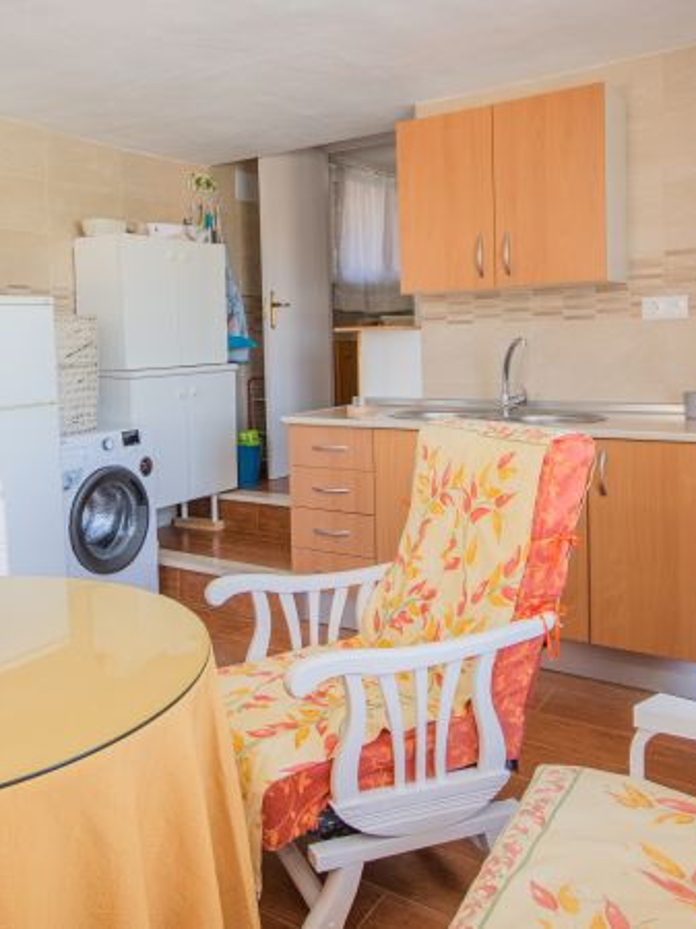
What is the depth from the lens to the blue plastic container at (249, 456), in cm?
573.8
